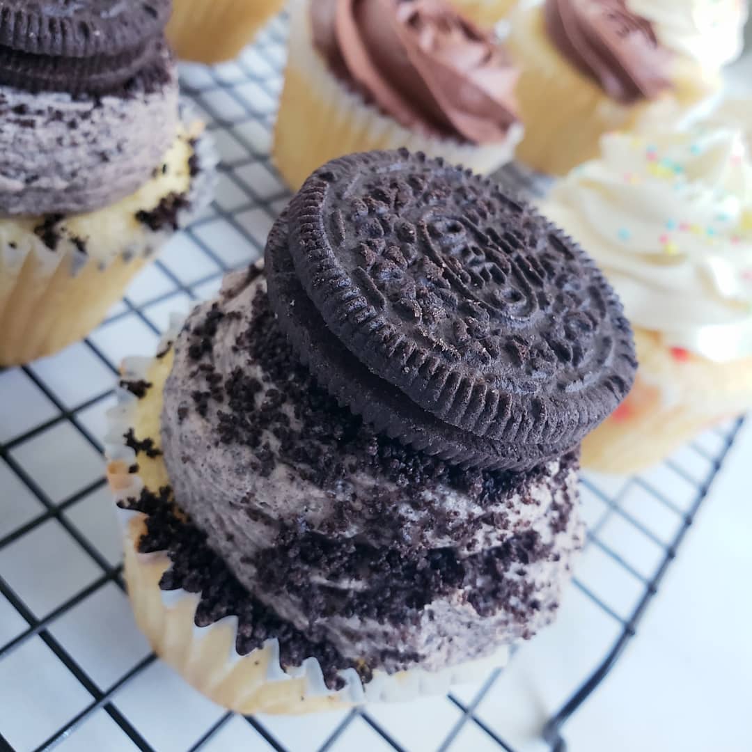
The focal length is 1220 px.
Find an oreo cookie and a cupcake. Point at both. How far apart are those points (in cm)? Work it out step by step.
Oreo cookie: at (447, 312), depth ≈ 14.7 cm
Cupcake: at (367, 443), depth ≈ 14.7 cm
Gap across the image ≈ 1.9 cm
Depth gap = 14.7 − 14.7 = 0.0 cm
Straight-line distance = √(gap across the image² + depth gap²) = √(1.9² + 0.0²) = 1.9 cm
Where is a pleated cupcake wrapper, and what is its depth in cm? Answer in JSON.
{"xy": [219, 638], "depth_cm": 16.0}
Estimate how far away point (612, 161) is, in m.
0.226
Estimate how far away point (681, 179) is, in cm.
21.8
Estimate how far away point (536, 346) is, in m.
0.150
